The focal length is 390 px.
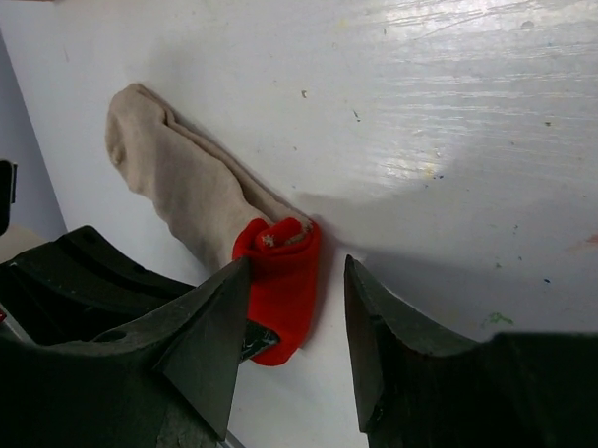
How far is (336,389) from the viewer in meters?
0.196

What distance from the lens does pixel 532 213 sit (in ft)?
0.329

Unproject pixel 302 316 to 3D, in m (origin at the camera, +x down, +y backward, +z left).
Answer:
(0.042, -0.176, -0.002)

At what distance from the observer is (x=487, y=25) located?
0.306 ft

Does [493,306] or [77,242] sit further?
[77,242]

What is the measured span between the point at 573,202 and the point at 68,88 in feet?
1.283

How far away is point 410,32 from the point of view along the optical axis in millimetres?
108

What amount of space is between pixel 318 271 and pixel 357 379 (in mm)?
70

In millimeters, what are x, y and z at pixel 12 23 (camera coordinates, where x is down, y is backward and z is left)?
(-211, -407, 300)

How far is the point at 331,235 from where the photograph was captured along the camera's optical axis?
0.525ft

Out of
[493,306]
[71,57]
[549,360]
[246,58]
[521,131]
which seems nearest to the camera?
[549,360]

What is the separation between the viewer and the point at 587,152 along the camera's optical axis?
87mm

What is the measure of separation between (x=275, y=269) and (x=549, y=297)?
9.4 cm

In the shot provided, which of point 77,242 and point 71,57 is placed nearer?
point 77,242

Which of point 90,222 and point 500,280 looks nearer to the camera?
point 500,280

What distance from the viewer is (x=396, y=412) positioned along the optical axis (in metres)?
0.063

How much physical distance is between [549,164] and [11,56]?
580 millimetres

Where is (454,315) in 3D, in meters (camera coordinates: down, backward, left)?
(0.031, -0.129, -0.053)

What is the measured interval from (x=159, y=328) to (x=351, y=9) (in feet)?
0.350

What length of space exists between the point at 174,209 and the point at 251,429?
0.189 metres

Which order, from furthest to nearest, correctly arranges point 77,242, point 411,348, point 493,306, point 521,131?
point 77,242 → point 493,306 → point 521,131 → point 411,348

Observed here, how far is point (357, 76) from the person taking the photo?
12.5cm

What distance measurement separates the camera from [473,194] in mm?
110
